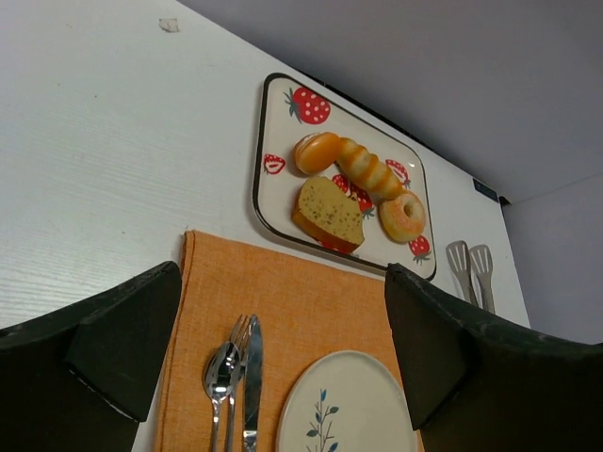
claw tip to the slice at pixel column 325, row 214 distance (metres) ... 0.339
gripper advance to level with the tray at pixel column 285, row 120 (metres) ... 0.380
